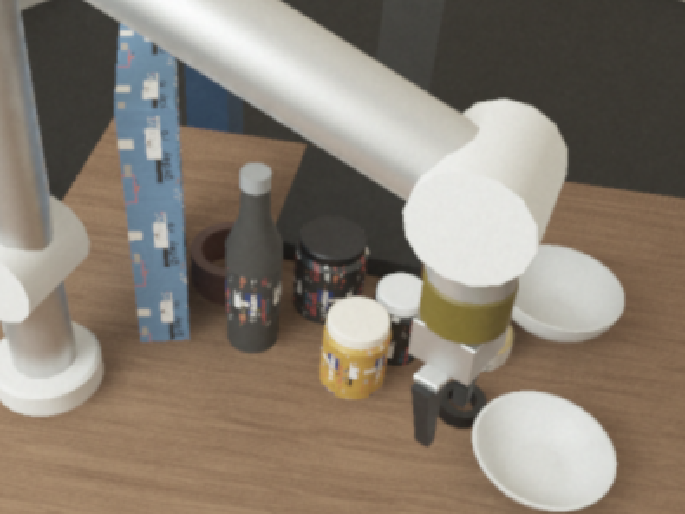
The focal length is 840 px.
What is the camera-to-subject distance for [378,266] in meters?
1.06

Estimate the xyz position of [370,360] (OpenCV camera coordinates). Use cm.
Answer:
(2.9, 10.8, 87.4)

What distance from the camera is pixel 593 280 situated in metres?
1.06

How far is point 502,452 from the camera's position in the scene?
0.88 m

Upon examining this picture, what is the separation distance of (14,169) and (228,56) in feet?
0.86

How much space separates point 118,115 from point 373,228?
0.42 metres

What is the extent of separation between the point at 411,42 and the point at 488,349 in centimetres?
172.5

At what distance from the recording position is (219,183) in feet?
3.92

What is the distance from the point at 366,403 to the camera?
0.92 m

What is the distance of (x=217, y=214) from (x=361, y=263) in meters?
0.27

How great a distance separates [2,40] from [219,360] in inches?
17.20

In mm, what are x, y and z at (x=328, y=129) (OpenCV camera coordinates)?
(-9, -80, 534)

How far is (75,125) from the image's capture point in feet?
9.20

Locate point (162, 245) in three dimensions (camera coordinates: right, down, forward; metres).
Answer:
(-0.185, -0.011, 0.868)

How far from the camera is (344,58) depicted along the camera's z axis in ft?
1.74

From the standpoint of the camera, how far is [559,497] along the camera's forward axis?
0.84 metres

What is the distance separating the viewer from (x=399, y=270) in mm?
1058
